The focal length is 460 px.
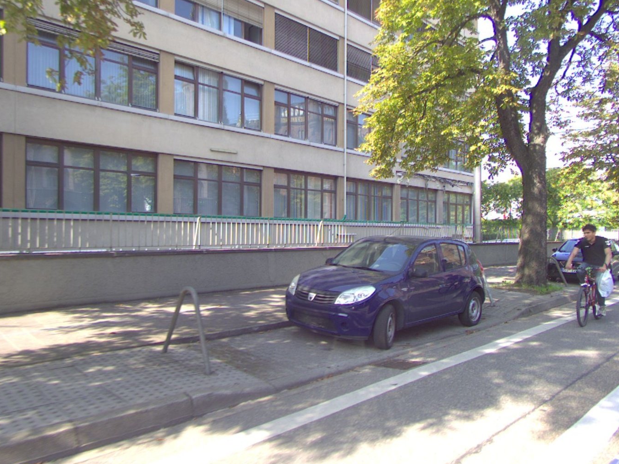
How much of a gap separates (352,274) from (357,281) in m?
0.28

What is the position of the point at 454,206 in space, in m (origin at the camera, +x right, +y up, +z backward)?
(11.62, 2.00, -38.41)

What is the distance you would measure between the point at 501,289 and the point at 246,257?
632 cm

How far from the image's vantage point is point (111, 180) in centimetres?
1759

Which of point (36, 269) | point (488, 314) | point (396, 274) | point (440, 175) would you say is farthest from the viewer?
point (440, 175)

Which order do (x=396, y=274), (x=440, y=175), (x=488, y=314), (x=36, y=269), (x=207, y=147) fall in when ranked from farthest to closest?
(x=440, y=175), (x=207, y=147), (x=488, y=314), (x=36, y=269), (x=396, y=274)

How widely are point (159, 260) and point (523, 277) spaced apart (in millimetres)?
9393

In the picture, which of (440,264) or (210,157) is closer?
(440,264)

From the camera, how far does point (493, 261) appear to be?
20.4 m

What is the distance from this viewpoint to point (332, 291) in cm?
641

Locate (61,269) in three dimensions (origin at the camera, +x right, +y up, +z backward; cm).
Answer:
(-434, -63, -761)

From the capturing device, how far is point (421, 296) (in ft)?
22.9

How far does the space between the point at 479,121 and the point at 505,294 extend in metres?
6.63

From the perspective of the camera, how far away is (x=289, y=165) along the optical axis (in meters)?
24.1

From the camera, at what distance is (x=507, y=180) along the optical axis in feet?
176

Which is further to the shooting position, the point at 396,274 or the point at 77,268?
the point at 77,268

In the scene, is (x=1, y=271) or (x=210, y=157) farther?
(x=210, y=157)

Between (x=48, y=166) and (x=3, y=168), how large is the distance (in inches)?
64.2

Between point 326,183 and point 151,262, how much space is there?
62.0 feet

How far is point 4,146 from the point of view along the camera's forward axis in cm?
1452

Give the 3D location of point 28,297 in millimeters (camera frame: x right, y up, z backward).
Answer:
(-4707, -1061, -7222)

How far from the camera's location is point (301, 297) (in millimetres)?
6676

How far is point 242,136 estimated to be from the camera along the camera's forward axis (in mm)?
21807
